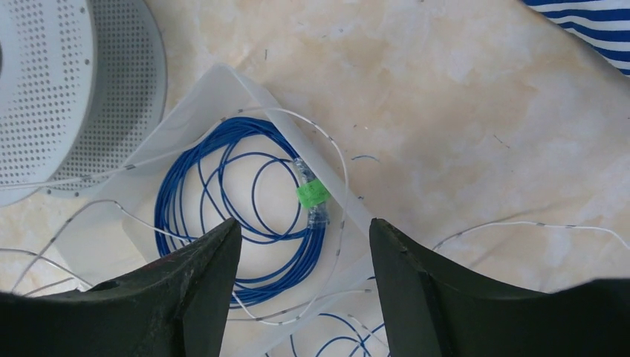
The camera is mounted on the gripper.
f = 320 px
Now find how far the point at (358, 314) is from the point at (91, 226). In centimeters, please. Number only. 22.6
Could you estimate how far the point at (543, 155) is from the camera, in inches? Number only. 7.8
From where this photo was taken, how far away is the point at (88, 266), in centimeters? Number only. 24.4
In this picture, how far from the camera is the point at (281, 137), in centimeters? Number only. 21.7
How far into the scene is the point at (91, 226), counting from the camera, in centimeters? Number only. 26.2
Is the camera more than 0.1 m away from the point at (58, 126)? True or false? True
